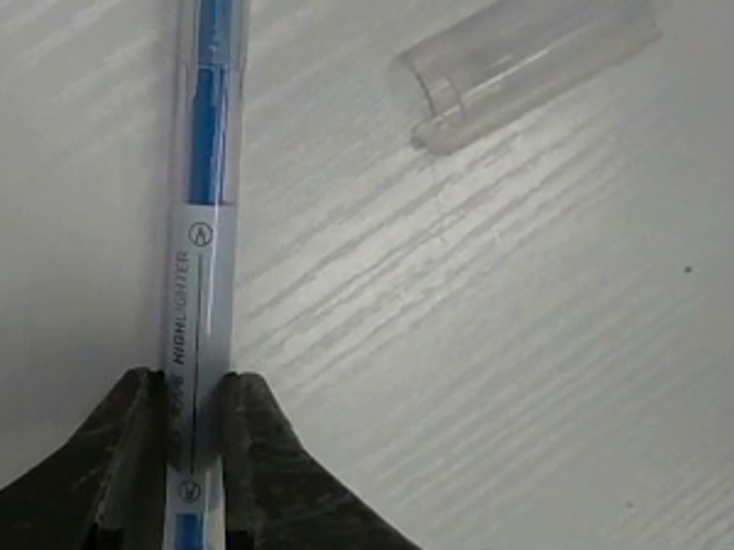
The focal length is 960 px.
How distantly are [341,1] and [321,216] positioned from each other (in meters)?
0.033

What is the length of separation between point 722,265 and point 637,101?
35 mm

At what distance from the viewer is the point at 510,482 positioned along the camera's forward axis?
0.568 feet

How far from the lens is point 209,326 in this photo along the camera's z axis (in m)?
0.146

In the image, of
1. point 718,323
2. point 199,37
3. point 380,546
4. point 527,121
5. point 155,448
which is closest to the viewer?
point 380,546

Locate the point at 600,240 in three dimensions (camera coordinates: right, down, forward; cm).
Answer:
(3.9, -0.6, 17.0)

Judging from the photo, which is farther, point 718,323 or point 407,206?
point 718,323

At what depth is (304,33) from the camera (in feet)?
0.473

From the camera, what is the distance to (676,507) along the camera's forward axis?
0.615 feet

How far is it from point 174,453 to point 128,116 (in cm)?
5.0

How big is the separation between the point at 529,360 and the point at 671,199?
0.037m

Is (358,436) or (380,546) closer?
(380,546)

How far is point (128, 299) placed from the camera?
0.142 metres

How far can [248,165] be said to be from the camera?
0.145 m

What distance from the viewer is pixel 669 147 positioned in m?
0.171

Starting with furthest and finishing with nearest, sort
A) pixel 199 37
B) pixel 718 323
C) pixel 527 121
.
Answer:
pixel 718 323
pixel 527 121
pixel 199 37

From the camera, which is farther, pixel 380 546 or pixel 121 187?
pixel 121 187

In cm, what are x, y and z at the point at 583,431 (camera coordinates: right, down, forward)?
(3.8, 2.8, 17.6)

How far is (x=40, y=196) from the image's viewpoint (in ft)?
0.440

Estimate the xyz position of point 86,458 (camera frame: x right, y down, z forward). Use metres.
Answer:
(-0.030, 0.020, 0.100)

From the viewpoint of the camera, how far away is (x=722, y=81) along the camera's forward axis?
172mm

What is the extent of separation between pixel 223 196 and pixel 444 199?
3.7cm

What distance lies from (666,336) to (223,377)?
0.082 m
